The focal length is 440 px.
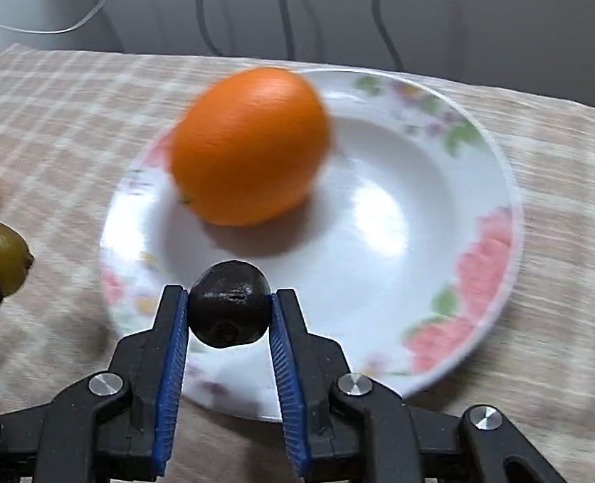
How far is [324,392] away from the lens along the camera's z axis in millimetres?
83

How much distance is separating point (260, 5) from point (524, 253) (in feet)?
1.372

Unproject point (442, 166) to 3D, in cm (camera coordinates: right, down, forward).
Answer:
(6.7, -3.3, 19.1)

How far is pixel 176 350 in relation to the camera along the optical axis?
95 millimetres

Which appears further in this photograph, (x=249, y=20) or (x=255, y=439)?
(x=249, y=20)

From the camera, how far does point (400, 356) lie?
14.3 centimetres

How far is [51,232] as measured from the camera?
0.233m

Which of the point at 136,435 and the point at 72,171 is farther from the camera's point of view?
the point at 72,171

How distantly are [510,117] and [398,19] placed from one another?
23.9 cm

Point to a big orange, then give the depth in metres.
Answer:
(249, 146), 0.164 metres

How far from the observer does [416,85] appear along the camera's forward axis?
0.670 feet

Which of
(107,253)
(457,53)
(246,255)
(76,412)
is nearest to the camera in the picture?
(76,412)

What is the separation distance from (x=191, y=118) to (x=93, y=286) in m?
0.103

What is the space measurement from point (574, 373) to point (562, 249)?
0.060m

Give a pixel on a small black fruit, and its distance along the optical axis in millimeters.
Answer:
[228,302], 114 millimeters

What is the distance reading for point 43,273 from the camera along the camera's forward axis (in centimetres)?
21.6

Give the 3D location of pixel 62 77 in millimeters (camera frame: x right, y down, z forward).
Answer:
(-213, -149, 339)

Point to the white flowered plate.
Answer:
(455, 240)

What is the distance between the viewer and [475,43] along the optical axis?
1.295 ft

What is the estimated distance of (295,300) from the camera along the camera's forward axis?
116 mm
